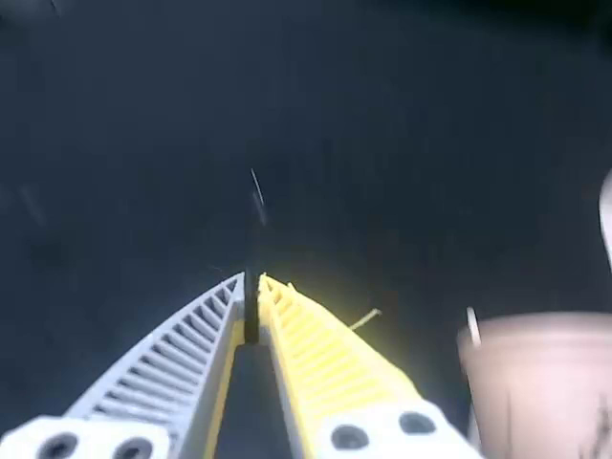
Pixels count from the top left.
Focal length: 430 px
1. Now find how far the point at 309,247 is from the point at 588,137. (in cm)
About 26.3 cm.
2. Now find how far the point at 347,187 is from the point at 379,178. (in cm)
About 2.8 cm.
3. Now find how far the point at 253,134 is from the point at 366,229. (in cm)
About 11.9 cm.
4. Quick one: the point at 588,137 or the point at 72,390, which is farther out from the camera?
The point at 588,137.
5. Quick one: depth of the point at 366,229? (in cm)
About 32.0 cm.
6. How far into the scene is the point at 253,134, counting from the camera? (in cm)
About 35.0 cm.
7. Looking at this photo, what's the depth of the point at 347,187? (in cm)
About 34.5 cm.
